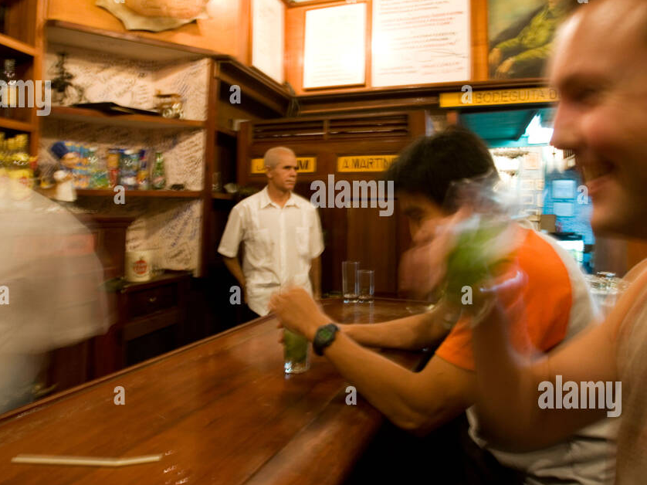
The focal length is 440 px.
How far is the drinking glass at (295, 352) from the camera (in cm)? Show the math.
Opposite edges: (287, 329), (290, 375)
Real span ≈ 14.1 cm
Span in pixels = √((290 − 287)² + (375 − 329)²) = 46 px
Depth = focal length × real span ÷ span in pixels = 440 × 14.1 ÷ 46 = 134.9 cm
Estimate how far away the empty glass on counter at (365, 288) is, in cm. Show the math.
Opposite edges: (365, 269), (365, 303)
Real span ≈ 18.7 cm
Span in pixels = 303 − 269 = 34 px
Depth = focal length × real span ÷ span in pixels = 440 × 18.7 ÷ 34 = 242.0 cm
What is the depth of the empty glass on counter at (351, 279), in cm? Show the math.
Opposite edges: (349, 260), (349, 302)
Real span ≈ 24.8 cm
Span in pixels = 302 − 260 = 42 px
Depth = focal length × real span ÷ span in pixels = 440 × 24.8 ÷ 42 = 259.8 cm
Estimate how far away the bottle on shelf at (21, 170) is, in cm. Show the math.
Opposite edges: (16, 134), (23, 199)
Real span ≈ 34.1 cm
Span in pixels = √((23 − 16)² + (199 − 134)²) = 65 px
Depth = focal length × real span ÷ span in pixels = 440 × 34.1 ÷ 65 = 230.8 cm
